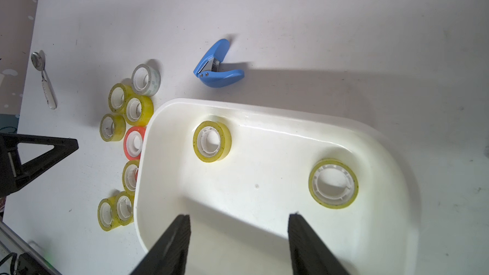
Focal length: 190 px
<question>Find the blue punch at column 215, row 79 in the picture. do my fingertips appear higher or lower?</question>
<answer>lower</answer>
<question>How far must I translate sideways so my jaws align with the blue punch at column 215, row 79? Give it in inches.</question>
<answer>1.1 inches left</answer>
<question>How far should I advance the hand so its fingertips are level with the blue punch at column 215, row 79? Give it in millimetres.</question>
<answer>168 millimetres</answer>
